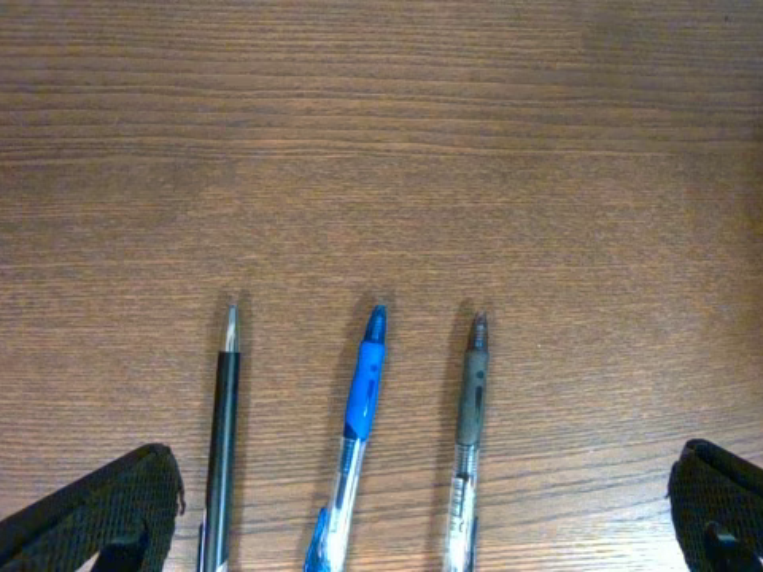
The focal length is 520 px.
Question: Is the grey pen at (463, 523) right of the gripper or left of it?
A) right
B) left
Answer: A) right

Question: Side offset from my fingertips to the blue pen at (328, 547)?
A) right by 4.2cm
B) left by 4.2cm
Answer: B) left by 4.2cm

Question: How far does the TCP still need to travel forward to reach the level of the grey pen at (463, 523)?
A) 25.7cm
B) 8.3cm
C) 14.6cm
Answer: B) 8.3cm

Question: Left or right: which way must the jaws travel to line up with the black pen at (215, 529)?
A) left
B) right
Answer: A) left

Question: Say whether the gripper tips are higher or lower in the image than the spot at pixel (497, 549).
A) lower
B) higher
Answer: B) higher

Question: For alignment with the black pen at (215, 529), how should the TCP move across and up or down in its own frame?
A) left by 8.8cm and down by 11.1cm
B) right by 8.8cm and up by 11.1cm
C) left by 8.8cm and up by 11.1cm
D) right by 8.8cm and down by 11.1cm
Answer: A) left by 8.8cm and down by 11.1cm

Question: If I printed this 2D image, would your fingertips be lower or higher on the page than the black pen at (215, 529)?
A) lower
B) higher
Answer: B) higher

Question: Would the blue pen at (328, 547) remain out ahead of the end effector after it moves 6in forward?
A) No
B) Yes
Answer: A) No

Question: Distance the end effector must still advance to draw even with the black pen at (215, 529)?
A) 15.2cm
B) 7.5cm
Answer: B) 7.5cm

